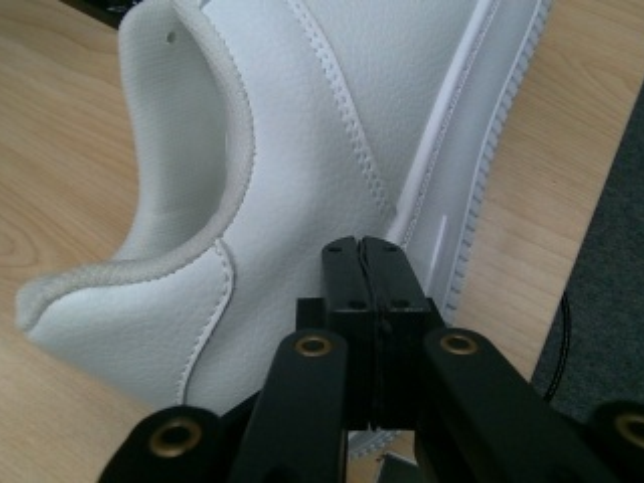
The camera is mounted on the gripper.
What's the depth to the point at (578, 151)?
around 8.5 in

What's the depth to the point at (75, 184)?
around 8.4 in

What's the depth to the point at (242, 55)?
around 4.7 in

